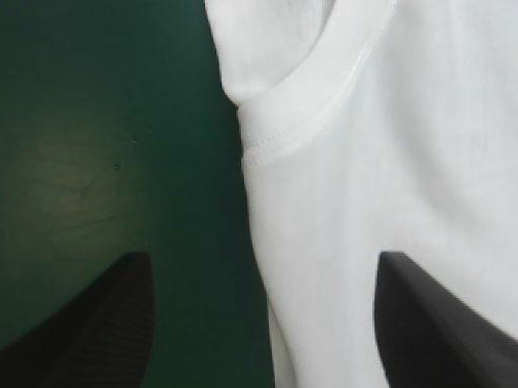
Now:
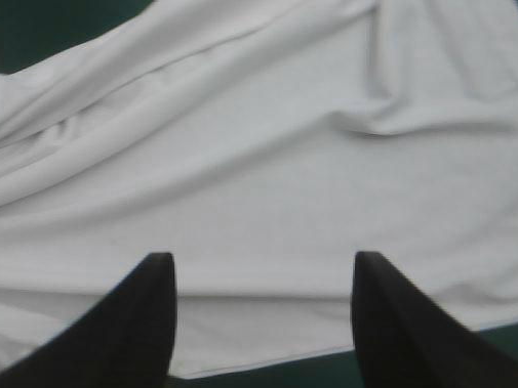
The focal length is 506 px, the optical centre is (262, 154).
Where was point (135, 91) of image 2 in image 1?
out of view
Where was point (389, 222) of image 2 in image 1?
out of view
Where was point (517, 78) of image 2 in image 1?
out of view
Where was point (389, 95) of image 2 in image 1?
out of view
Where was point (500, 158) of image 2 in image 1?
out of view
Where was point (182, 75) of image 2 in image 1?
out of view
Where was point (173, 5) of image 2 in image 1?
out of view
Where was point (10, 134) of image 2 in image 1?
out of view
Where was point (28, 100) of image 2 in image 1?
out of view
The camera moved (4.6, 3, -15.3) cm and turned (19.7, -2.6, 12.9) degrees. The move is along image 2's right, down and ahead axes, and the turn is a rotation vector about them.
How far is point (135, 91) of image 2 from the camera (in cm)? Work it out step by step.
In image 1: out of view, so can't triangulate
Depth by eye ≈ 36.7 cm
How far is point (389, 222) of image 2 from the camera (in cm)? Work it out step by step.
In image 1: out of view, so can't triangulate
Depth by eye ≈ 34.3 cm
